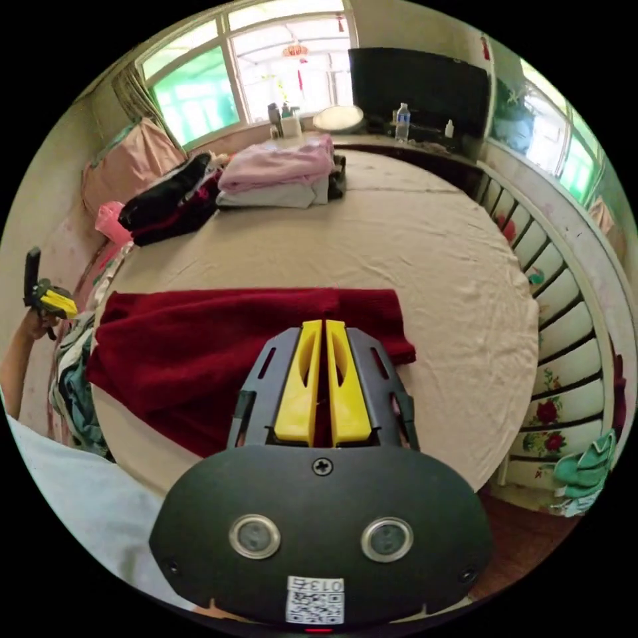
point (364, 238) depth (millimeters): 354
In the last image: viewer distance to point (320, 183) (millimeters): 394
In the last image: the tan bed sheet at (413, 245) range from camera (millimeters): 335
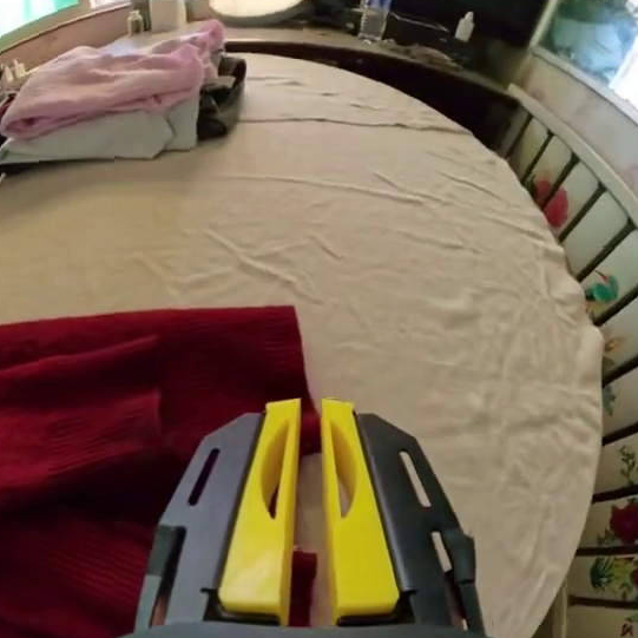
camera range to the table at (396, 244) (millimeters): 349
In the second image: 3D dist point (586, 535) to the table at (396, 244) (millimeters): 914
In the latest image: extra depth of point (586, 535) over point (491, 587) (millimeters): 406
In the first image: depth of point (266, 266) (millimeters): 340
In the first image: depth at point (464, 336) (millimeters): 242
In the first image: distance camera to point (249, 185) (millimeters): 400
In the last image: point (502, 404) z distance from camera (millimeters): 257
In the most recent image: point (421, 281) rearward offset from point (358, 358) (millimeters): 63
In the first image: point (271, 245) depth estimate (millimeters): 366
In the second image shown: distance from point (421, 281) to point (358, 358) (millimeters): 117
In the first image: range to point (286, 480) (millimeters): 41
